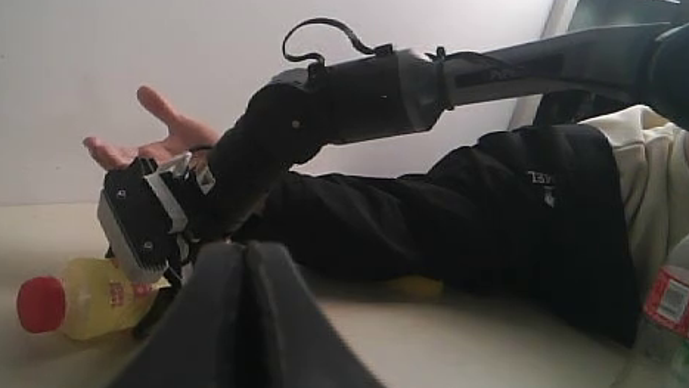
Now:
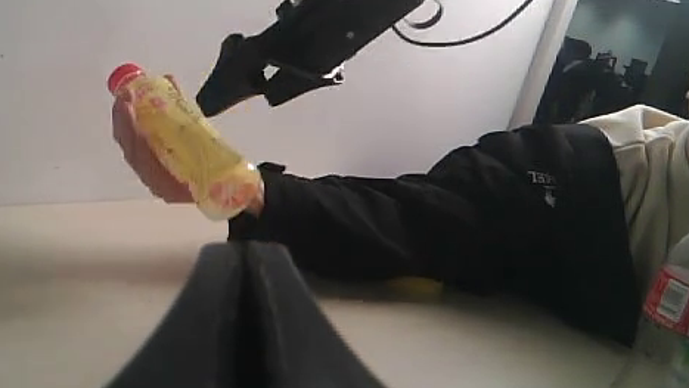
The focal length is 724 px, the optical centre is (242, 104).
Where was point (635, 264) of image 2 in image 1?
[635, 264]
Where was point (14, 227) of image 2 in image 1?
[14, 227]
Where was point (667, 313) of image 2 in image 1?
[667, 314]
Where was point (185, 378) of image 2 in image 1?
on the gripper
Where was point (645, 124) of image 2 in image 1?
[644, 124]
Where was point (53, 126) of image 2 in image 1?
[54, 126]
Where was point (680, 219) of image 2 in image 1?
[680, 219]
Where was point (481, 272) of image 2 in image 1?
[481, 272]
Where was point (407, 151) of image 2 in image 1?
[407, 150]
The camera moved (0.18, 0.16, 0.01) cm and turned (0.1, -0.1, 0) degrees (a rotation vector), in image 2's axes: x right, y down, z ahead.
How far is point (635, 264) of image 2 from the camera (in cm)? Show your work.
Match in image 1: (635, 264)
Lens distortion: small
Corrected for the turn = (635, 264) rotated by (-0.1, 0.1, 0) degrees = (637, 265)
Disparity in x = 637 − 635 = 2 px, too small to triangulate
Depth ≈ 77.7 cm
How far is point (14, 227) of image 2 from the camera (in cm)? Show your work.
Match in image 1: (14, 227)
Lens distortion: small
Corrected for the turn = (14, 227) rotated by (-0.1, 0.1, 0) degrees = (15, 228)
Disparity in x = 15 − 14 = 1 px, too small to triangulate
Depth ≈ 74.0 cm
